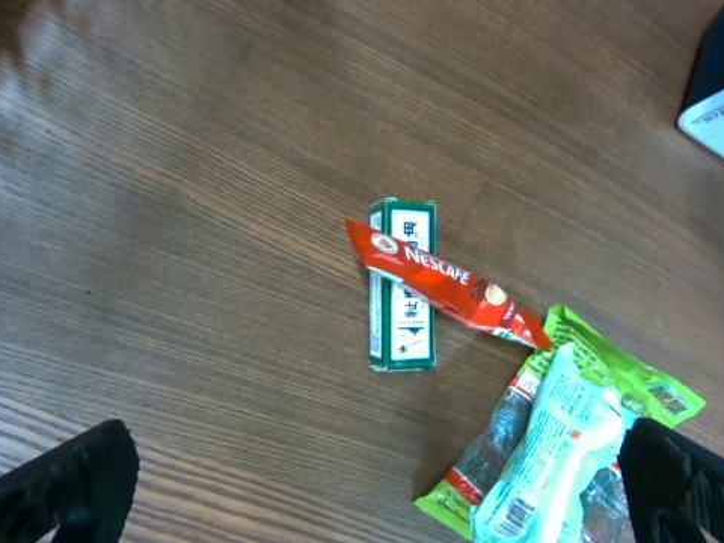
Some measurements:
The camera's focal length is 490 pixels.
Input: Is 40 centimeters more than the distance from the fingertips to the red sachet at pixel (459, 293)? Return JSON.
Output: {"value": true}
